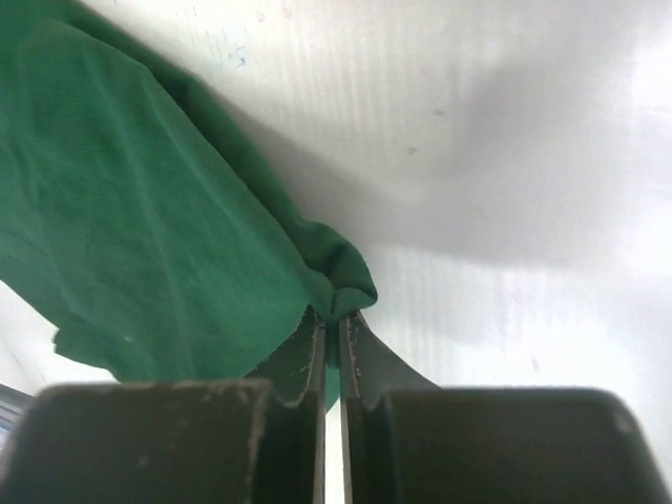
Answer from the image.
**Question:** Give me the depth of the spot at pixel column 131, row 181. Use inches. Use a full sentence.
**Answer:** Along the camera's viewing axis, the spot at pixel column 131, row 181 is 8.4 in out.

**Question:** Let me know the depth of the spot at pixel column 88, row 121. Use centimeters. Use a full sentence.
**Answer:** Seen from the camera, the spot at pixel column 88, row 121 lies at a depth of 20.6 cm.

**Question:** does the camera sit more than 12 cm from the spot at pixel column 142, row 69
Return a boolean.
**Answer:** True

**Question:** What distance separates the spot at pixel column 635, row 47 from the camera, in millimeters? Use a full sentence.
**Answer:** The range from the camera to the spot at pixel column 635, row 47 is 114 mm.

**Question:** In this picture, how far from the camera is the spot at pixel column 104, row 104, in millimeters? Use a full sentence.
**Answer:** The spot at pixel column 104, row 104 lies at roughly 196 mm from the camera.

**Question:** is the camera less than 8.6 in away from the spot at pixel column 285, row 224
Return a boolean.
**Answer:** True

